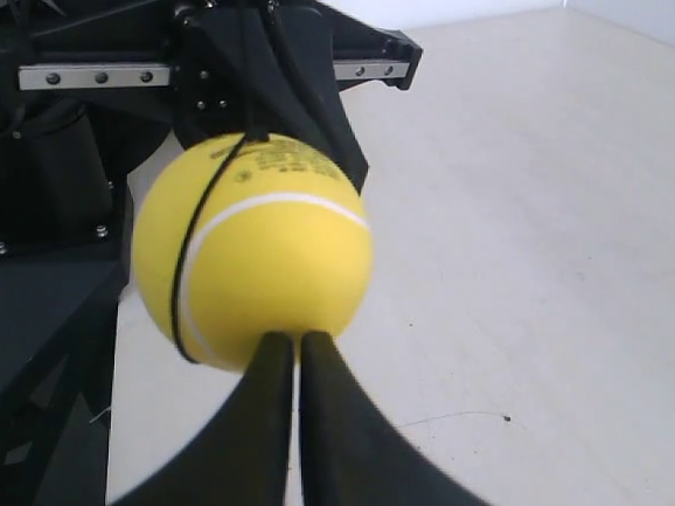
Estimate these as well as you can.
**Are my finger tips less than 4cm off from the ball at pixel (252, 255)? Yes or no?**
Yes.

